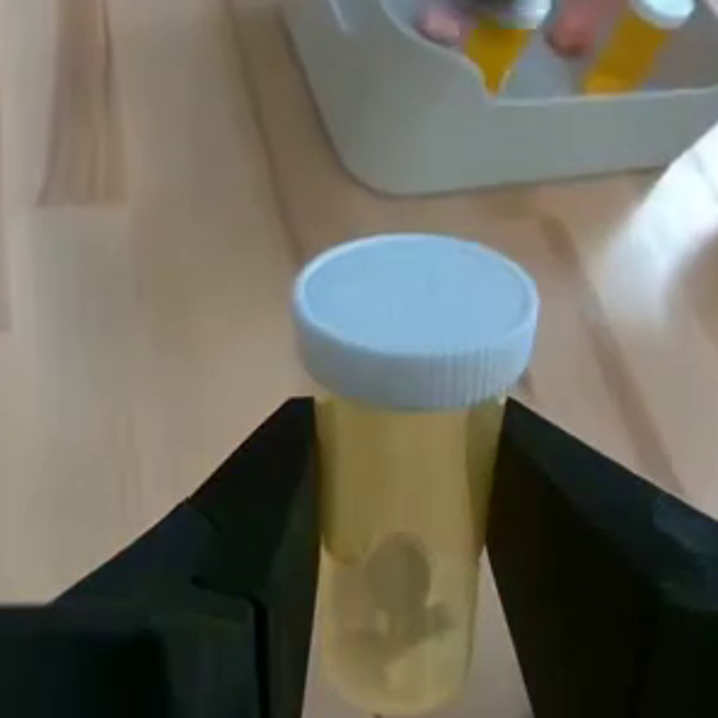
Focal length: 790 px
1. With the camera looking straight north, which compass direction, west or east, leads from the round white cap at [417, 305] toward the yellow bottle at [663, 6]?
East.
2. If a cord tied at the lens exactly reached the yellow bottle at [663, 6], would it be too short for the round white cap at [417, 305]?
No.
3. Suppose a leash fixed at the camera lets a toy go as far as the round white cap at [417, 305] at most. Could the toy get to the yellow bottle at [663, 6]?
No.
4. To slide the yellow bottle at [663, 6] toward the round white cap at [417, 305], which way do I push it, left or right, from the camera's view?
Left.
